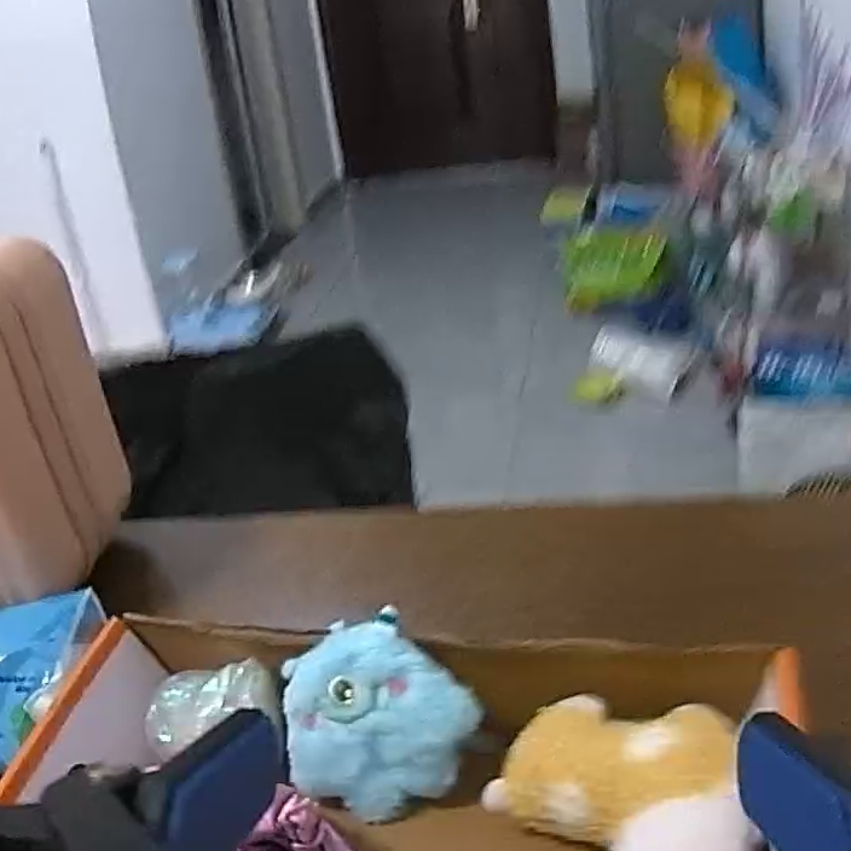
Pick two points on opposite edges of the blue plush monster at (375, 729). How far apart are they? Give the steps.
True size ≈ 8.9 cm
Opposite edges: (302, 654), (441, 797)
Apparent size = √((441 - 302)² + (797 - 654)²) = 199 px
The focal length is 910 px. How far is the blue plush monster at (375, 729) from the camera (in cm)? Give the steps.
Depth = focal length × true size / apparent size = 910 × 8.9 / 199 = 40.7 cm
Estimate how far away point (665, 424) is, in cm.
215.6
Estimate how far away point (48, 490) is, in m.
0.501
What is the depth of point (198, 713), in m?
0.393
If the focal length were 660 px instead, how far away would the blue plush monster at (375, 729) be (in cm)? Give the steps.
Depth = focal length × true size / apparent size = 660 × 8.9 / 199 = 29.5 cm
